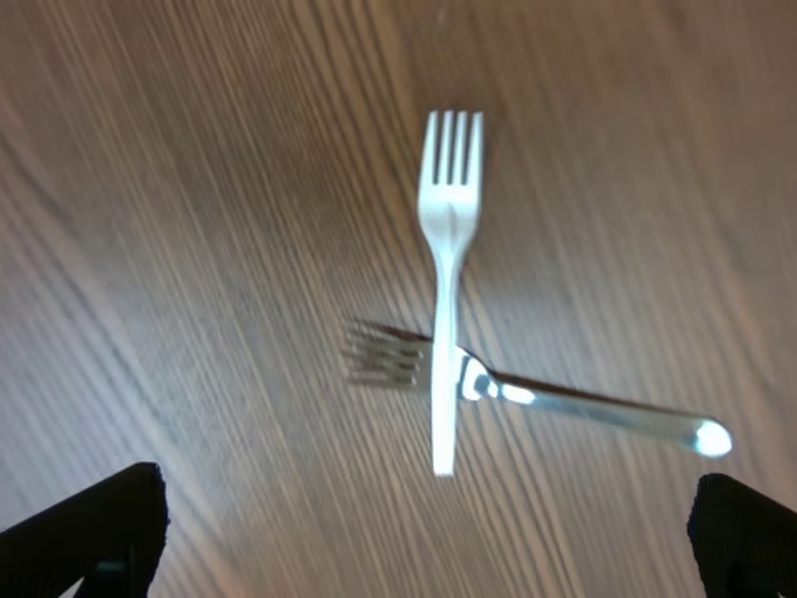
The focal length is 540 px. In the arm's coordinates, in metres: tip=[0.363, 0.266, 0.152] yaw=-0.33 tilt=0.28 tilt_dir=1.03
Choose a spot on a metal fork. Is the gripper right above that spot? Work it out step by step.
Metal fork: at (387, 354)
Going straight down, the gripper lands at: (409, 313)
Gap right in the image ≈ -0.010 m
Gap up in the image ≈ -0.019 m
Image right, in the arm's axes = (cos(yaw), sin(yaw)) = (cos(-0.33), sin(-0.33)) = (0.946, -0.324)
Image up, in the arm's axes = (-sin(yaw), cos(yaw)) = (0.324, 0.946)
Move = gap right * image right + gap up * image up = -0.010 * (0.946, -0.324) + (-0.019) * (0.324, 0.946) = (-0.016, -0.015) m
Target = tip + move = (0.363, 0.266) + (-0.016, -0.015) = (0.347, 0.251) m
Distance to move = sqrt((-0.016)^2 + (-0.015)^2) = 0.022 m
Lined up (within 0.02 m)? 0.022 >= 0.02, so no
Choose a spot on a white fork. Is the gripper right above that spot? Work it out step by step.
White fork: at (450, 183)
Going straight down, the gripper lands at: (409, 313)
Gap right in the image ≈ 0.018 m
Gap up in the image ≈ 0.059 m
Image right, in the arm's axes = (cos(yaw), sin(yaw)) = (cos(-0.33), sin(-0.33)) = (0.946, -0.324)
Image up, in the arm's axes = (-sin(yaw), cos(yaw)) = (0.324, 0.946)
Move = gap right * image right + gap up * image up = 0.018 * (0.946, -0.324) + 0.059 * (0.324, 0.946) = (0.036, 0.050) m
Target = tip + move = (0.363, 0.266) + (0.036, 0.050) = (0.399, 0.316) m
Distance to move = sqrt(0.036^2 + 0.050^2) = 0.062 m
Lined up (within 0.02 m)? 0.062 >= 0.02, so no
